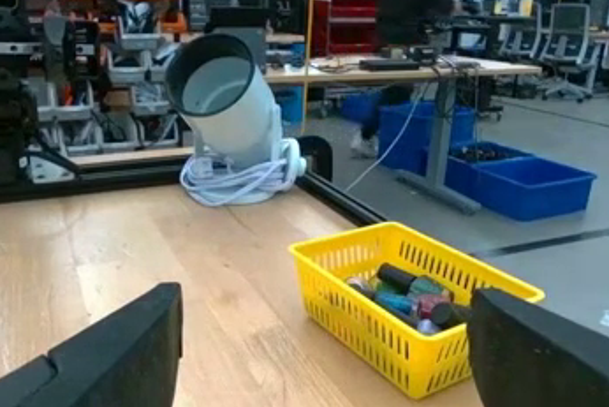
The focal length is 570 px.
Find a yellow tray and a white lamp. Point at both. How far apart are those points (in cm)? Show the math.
Yellow tray: pixel (421, 362), depth ≈ 34.3 cm
White lamp: pixel (245, 168), depth ≈ 70.1 cm
Gap across the image ≈ 18.5 cm
Depth gap = 70.1 - 34.3 = 35.8 cm
Straight-line distance = √(gap across the image² + depth gap²) = √(18.5² + 35.8²) = 40.3 cm
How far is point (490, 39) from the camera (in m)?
4.616
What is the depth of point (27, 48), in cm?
51.9
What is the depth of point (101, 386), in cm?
6.9
